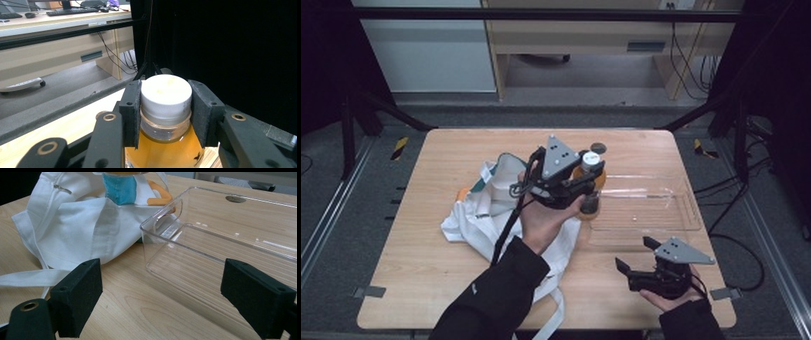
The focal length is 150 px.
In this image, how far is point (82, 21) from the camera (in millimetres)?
1246

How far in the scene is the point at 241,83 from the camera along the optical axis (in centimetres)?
118.6

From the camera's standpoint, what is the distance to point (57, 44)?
4.077ft

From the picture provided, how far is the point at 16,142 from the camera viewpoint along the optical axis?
407 mm

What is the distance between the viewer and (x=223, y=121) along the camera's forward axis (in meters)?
0.071

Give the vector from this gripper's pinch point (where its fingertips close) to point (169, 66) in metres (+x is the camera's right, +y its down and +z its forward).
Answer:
(0.217, -0.206, 1.579)

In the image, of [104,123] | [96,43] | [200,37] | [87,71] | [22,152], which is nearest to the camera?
[104,123]

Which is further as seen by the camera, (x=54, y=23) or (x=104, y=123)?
(x=54, y=23)

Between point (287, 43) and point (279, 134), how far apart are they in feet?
2.313

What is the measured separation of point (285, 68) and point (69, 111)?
65.79 inches

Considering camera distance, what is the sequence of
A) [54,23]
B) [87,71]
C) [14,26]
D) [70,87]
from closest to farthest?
[14,26] → [54,23] → [70,87] → [87,71]

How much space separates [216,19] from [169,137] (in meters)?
1.261

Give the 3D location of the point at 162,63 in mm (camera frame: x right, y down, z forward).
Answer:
(146, -227, 1669)

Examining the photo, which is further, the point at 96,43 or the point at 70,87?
the point at 70,87

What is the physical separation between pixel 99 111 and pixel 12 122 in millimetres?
1245

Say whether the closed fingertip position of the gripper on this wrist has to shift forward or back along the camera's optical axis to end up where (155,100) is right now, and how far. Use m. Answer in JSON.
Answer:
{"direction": "back", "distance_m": 0.029}

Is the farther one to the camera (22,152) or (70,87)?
(70,87)

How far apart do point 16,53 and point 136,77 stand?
0.968 m

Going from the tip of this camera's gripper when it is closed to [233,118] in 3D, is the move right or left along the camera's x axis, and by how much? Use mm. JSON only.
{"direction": "right", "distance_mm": 28}

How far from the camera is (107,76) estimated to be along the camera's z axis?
188.4cm

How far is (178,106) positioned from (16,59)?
1441mm

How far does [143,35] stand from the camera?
4.600 ft

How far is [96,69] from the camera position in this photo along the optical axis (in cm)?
204.8

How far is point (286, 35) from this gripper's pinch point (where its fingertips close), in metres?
1.154

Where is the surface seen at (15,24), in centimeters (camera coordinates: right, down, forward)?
(-89.8, -40.3, 101.4)

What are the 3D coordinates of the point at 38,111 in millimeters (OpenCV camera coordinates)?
(-995, 250, 1365)

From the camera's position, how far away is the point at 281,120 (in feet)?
3.565
